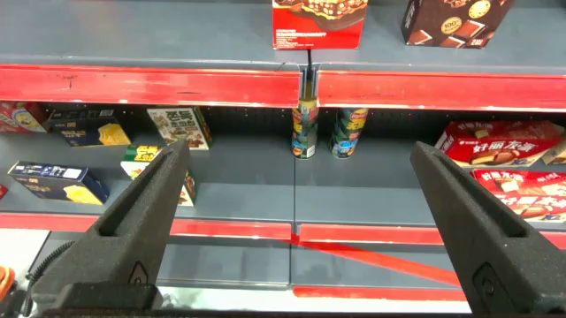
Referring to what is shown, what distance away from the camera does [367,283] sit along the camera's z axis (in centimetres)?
98.8

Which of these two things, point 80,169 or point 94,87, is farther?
point 80,169

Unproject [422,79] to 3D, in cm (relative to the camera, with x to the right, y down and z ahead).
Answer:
(15.9, -8.9, 32.7)

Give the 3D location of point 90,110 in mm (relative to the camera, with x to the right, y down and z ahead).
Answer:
(-477, -118, 726)

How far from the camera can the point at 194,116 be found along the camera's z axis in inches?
25.80

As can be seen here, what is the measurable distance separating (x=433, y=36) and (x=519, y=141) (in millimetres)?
493

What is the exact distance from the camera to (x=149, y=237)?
8.5 centimetres

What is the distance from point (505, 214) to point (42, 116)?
3.334 feet

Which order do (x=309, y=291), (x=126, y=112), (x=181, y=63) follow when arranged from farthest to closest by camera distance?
(x=309, y=291) → (x=126, y=112) → (x=181, y=63)

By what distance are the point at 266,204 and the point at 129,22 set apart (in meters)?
0.456

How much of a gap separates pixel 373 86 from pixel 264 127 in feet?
1.730

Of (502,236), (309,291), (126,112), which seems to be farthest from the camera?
(309,291)

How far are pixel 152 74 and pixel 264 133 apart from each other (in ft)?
1.664

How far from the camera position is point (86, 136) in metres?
0.757

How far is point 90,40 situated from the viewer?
0.348 m

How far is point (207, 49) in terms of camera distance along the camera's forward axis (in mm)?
337

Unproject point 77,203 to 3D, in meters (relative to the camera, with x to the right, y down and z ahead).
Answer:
(-0.483, 0.108, 0.687)

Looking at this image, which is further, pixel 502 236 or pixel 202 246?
pixel 202 246

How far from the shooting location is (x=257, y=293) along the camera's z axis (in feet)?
3.312

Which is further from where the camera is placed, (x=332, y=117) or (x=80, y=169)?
(x=332, y=117)

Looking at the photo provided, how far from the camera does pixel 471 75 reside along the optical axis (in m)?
0.322

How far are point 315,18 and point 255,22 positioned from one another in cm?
10.0

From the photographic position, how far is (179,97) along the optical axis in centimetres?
33.5
